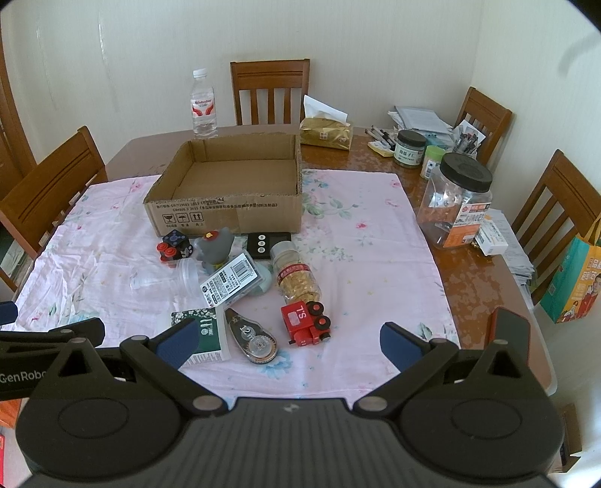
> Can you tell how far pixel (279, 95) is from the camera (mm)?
1243 mm.
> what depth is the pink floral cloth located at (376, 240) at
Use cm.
44.6 cm.
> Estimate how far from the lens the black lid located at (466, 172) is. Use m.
0.350 m.
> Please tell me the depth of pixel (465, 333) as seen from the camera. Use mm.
324 mm.
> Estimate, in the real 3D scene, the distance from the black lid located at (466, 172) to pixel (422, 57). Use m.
1.271 m.
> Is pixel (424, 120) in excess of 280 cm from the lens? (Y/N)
N.
